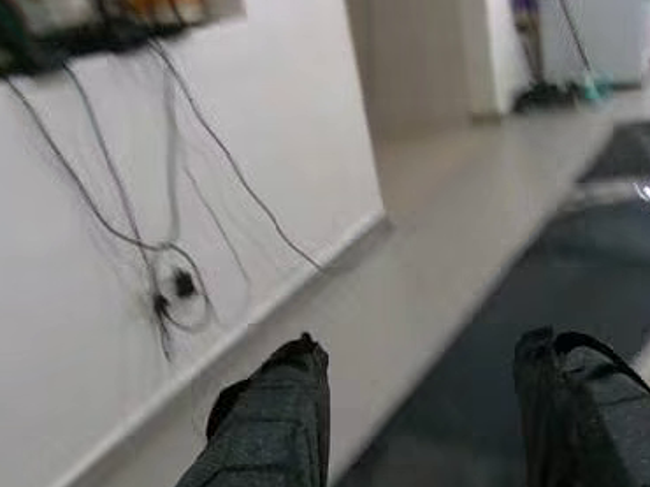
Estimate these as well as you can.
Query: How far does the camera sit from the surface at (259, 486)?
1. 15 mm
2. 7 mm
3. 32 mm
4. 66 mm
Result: 4.
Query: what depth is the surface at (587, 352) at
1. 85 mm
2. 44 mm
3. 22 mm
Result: 1.
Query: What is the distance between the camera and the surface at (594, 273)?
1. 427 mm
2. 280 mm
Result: 1.
